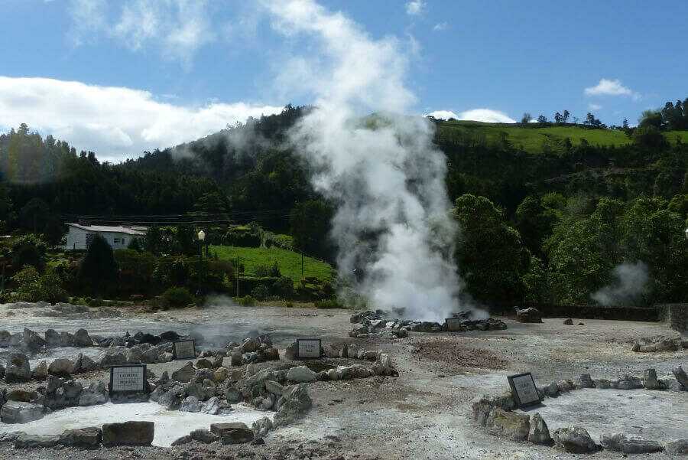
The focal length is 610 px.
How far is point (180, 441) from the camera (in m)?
9.461
